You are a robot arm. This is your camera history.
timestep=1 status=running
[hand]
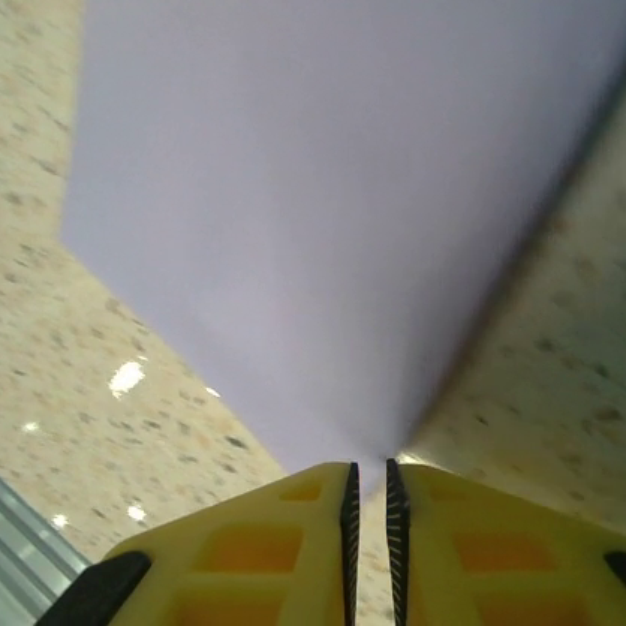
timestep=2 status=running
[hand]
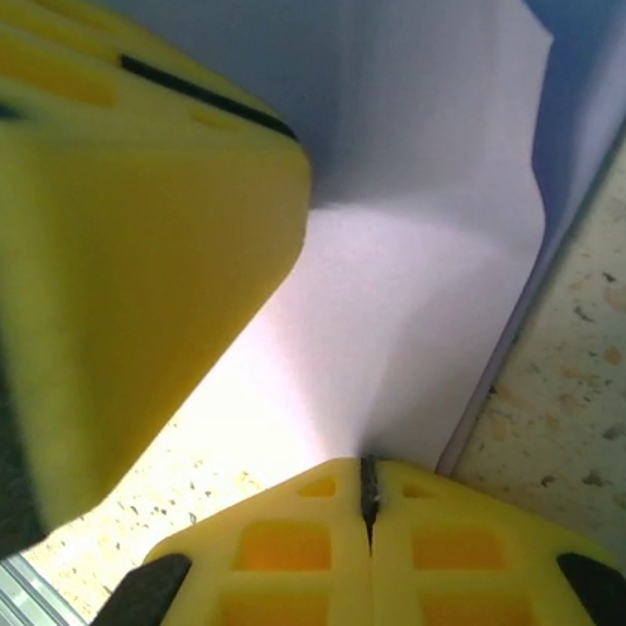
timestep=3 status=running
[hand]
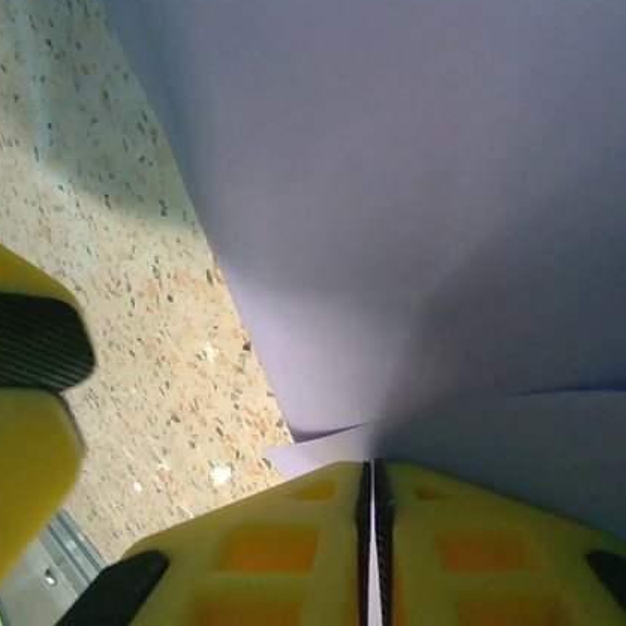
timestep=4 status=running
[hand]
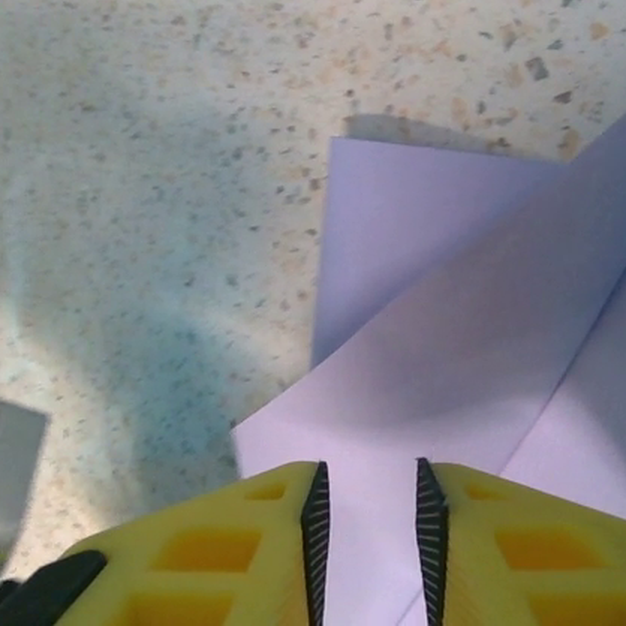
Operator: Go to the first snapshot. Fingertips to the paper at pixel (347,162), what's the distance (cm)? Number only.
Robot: 5.2
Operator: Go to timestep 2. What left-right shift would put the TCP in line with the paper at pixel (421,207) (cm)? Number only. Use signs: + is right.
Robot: 0.6
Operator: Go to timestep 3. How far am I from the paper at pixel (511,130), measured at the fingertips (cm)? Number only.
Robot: 6.0
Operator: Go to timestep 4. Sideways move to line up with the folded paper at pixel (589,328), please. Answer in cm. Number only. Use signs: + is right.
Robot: 4.0
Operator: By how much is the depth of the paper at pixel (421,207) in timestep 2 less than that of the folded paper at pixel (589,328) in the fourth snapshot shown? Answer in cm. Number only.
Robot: 3.4
